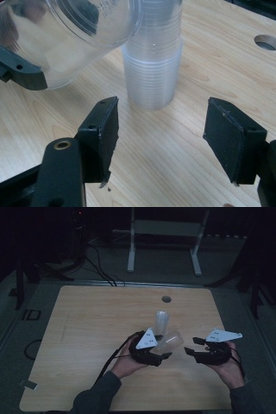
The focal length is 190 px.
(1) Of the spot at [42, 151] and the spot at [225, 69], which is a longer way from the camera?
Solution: the spot at [225, 69]
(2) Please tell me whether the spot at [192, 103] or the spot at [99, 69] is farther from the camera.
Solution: the spot at [99, 69]
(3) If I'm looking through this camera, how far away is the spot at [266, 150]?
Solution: 69mm
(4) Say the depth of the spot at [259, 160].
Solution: 72mm
